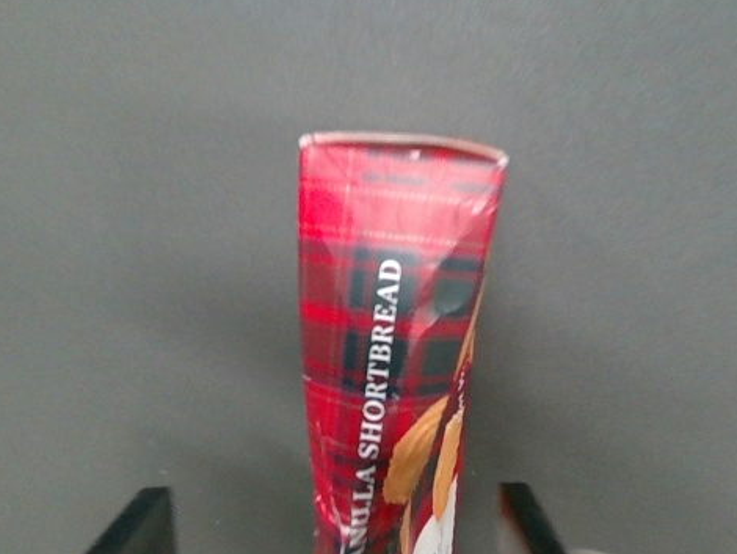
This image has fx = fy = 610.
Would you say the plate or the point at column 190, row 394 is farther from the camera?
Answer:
plate not found
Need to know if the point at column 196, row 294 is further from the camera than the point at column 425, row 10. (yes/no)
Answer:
yes
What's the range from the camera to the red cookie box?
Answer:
approximately 133 mm
